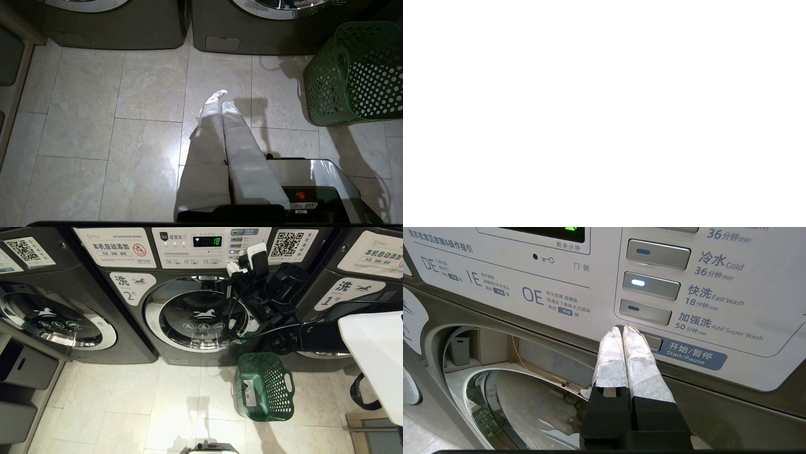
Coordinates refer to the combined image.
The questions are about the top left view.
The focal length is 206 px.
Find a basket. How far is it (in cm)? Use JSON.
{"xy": [356, 72], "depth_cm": 100.2}
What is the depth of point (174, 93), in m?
1.06
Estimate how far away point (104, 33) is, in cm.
95.8
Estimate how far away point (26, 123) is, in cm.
103.2
